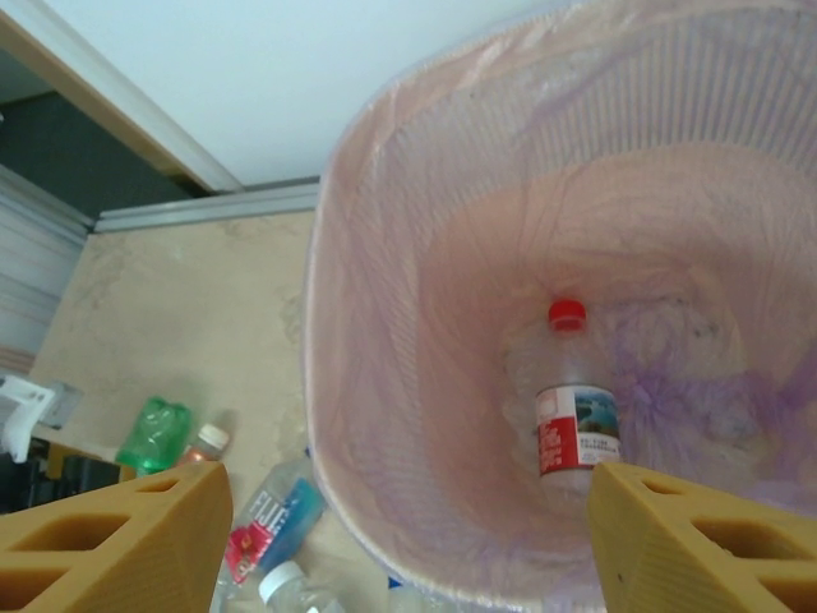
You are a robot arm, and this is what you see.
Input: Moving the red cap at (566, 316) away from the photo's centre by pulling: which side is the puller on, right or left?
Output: right
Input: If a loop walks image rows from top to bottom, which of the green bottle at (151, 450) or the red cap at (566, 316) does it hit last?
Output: the green bottle
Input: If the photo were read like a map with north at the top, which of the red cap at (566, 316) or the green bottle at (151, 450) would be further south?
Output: the green bottle
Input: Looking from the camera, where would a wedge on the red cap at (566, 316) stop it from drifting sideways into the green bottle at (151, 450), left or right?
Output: left
